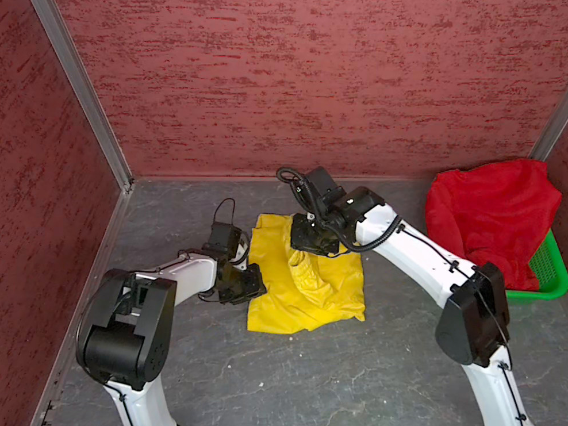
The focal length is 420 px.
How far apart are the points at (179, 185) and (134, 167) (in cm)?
15.5
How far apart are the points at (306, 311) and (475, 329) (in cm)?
45.0
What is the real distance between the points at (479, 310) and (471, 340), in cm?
4.3
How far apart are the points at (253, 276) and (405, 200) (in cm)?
53.4
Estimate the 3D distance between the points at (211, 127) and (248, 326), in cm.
54.5
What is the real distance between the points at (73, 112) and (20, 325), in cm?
50.7
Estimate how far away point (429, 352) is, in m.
0.91
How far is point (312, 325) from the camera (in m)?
0.92
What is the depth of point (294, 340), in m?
0.92
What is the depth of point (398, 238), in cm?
61.1
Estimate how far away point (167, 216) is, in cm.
115.7
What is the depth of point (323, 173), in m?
0.73
